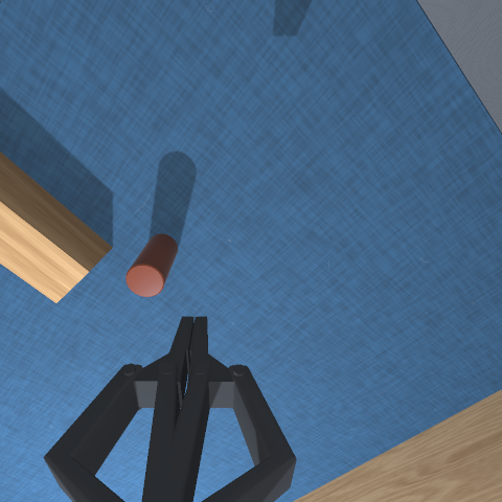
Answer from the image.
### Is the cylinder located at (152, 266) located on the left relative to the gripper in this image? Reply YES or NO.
YES

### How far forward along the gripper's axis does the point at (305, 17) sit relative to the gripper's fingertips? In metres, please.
approximately 0.13 metres

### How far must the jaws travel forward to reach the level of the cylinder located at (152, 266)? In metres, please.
approximately 0.06 metres

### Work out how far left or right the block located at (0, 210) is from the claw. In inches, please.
left: 6 inches

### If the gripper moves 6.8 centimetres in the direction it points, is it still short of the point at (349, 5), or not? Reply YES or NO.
YES

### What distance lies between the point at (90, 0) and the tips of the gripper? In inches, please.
approximately 9 inches

